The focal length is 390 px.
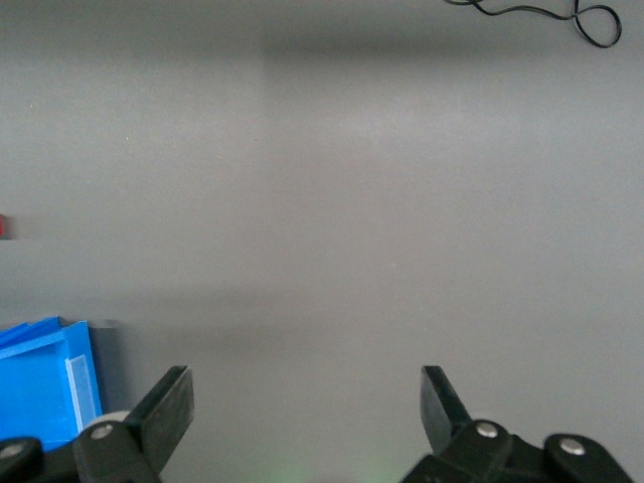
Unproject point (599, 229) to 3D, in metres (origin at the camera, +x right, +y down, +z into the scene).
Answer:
(0.436, -0.021, 0.613)

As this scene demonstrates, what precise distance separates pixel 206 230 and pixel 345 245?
8.69 inches

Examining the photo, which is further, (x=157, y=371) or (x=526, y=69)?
(x=157, y=371)

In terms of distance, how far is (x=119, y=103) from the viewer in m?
0.581

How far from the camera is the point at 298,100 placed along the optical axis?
0.580 meters

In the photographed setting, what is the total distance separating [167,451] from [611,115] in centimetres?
71.3

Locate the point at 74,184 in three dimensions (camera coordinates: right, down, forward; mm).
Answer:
(-390, -91, 604)

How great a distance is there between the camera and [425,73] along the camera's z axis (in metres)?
0.572

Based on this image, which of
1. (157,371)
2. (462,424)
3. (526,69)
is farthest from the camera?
(157,371)

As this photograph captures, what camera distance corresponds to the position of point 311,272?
2.059 feet

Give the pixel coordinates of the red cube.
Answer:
[0, 226]

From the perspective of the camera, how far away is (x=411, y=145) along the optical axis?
1.939 ft

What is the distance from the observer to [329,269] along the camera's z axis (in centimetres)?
62.7

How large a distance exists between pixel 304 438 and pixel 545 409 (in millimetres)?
423

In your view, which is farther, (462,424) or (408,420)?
(408,420)

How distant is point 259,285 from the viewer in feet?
2.073

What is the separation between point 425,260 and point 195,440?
508 mm

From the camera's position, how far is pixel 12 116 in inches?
23.05
